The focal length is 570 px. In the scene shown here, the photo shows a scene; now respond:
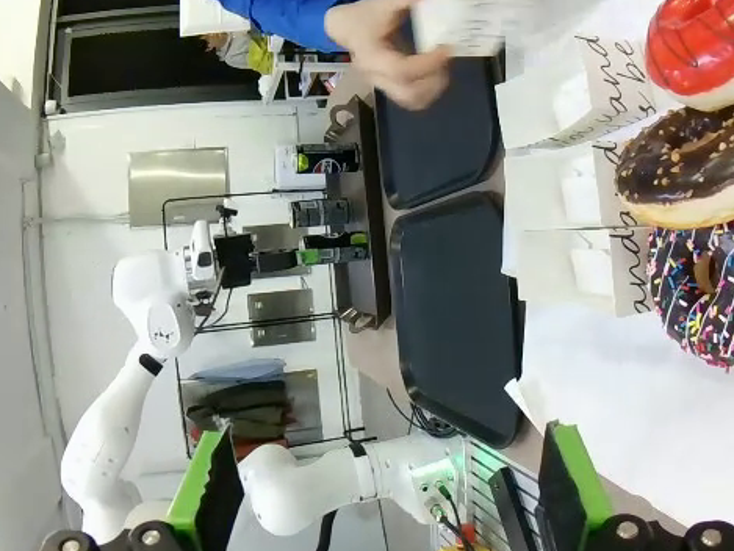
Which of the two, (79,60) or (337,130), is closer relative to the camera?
(337,130)

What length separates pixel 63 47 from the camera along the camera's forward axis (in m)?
4.127

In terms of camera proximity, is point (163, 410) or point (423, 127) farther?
point (163, 410)

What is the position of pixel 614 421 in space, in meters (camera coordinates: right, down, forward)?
(0.171, 0.101, 0.358)

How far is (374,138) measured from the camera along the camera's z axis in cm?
91.2

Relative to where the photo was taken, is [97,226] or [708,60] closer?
[708,60]

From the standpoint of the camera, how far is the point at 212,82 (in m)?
4.456

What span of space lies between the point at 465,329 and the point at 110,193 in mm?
4272

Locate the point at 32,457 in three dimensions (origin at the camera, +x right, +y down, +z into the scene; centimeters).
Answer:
(-243.4, 131.6, 346.6)

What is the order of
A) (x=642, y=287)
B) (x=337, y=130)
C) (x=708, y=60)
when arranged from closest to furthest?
(x=708, y=60) < (x=642, y=287) < (x=337, y=130)

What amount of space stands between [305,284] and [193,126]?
160.3 cm

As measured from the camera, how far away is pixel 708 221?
0.209 metres

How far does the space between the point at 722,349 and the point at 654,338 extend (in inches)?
3.19

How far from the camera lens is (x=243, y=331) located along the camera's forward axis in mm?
4357

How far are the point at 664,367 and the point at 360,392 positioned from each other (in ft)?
14.313

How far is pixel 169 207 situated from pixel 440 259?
4.070 metres

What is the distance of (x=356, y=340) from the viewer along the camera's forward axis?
3.646 feet

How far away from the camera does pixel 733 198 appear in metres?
0.197

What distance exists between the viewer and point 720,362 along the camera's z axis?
0.810 feet

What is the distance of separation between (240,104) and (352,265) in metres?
3.819

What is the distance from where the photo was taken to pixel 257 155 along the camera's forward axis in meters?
4.514

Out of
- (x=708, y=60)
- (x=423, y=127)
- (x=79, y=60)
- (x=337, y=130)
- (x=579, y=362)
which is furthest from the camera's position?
(x=79, y=60)

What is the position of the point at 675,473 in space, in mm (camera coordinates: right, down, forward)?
(192, 123, 302)
